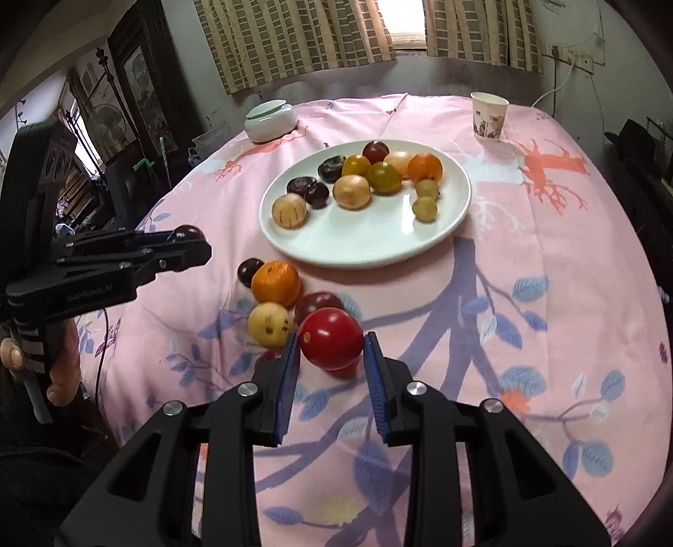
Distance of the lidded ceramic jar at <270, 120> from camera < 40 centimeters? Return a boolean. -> False
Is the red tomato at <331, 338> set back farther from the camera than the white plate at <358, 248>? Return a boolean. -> False
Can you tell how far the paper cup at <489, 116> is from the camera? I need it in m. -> Around 0.321 meters.
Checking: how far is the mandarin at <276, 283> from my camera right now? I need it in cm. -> Somewhere near 22.5 centimeters.
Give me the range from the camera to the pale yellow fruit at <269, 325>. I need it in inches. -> Depth: 7.9 inches.
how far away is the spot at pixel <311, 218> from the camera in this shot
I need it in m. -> Roughly 0.314 meters from the viewpoint.
